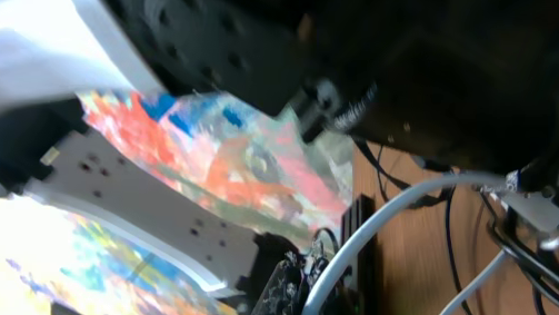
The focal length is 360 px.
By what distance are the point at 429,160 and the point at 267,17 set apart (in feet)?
0.349

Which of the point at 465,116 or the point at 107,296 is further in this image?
the point at 107,296

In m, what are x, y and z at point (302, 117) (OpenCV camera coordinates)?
(0.010, -0.017, 0.155)

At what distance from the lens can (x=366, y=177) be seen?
0.632 m

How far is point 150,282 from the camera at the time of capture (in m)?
1.503

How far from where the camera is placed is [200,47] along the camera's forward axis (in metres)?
0.115

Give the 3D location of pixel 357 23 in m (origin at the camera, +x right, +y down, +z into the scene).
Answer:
(0.024, -0.041, 0.109)

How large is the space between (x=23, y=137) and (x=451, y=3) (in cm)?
29.4

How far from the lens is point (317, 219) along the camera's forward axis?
3.711 feet

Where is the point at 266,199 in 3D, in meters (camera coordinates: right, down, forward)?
(-0.039, 0.131, 1.121)

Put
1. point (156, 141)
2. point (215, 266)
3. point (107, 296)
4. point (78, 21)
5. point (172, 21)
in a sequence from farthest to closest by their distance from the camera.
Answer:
point (107, 296) > point (156, 141) > point (215, 266) > point (78, 21) > point (172, 21)

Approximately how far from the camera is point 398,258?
1.350 ft

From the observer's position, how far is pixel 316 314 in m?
0.065

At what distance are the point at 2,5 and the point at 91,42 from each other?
4.2 centimetres

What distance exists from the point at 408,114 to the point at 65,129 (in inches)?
10.71

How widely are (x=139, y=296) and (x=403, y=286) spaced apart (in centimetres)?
148.0

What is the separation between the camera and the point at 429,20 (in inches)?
4.05

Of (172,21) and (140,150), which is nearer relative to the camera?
(172,21)

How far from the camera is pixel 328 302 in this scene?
6.9 cm

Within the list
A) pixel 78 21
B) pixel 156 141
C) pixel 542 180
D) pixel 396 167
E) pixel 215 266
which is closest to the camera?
pixel 78 21

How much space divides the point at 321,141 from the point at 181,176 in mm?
457

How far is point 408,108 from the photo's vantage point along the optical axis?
0.420 feet

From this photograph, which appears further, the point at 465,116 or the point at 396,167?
the point at 396,167
